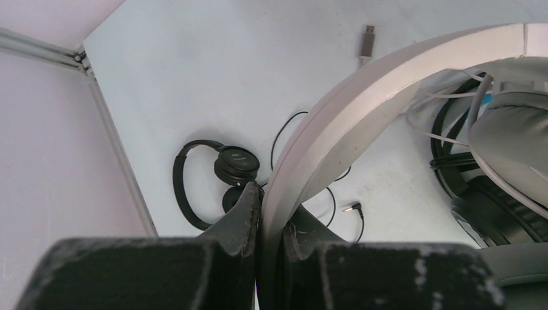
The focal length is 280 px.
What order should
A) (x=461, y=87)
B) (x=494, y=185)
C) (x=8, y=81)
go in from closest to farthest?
(x=494, y=185)
(x=461, y=87)
(x=8, y=81)

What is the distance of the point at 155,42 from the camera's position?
21.07 inches

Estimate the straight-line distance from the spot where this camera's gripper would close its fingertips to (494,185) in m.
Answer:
0.277

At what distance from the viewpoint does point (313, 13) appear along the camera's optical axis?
0.428 m

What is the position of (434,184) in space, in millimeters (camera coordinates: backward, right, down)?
(-378, 217, 39)

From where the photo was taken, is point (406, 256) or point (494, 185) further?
point (494, 185)

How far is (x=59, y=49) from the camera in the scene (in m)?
0.606

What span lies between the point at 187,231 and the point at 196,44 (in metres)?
0.345

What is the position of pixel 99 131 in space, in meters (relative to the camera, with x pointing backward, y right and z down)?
(-0.625, -0.401, -0.055)

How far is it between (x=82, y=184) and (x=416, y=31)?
2.091 ft

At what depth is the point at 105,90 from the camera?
58.4 cm

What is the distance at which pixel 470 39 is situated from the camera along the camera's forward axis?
81 millimetres

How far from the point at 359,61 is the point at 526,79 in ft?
1.083

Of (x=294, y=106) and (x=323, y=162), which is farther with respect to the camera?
(x=294, y=106)

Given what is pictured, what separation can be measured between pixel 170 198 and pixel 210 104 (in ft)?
0.650

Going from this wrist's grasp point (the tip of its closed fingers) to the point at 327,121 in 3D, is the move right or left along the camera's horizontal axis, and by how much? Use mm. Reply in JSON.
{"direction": "right", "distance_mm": 19}

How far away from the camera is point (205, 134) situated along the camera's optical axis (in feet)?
1.643

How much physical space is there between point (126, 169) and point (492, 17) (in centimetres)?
68.1

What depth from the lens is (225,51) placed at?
0.482 meters

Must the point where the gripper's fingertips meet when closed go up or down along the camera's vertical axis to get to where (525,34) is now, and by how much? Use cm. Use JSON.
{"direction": "up", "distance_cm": 5.3}

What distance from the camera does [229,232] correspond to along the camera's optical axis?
0.081 metres

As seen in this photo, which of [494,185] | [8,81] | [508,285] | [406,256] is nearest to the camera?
[406,256]

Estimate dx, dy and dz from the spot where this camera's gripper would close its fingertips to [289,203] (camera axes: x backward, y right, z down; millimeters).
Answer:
(60, 7, -2)

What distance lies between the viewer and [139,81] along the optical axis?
21.70 inches

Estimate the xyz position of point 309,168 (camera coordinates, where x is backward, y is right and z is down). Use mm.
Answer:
(-87, 11, 4)

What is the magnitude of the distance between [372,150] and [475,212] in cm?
14.8
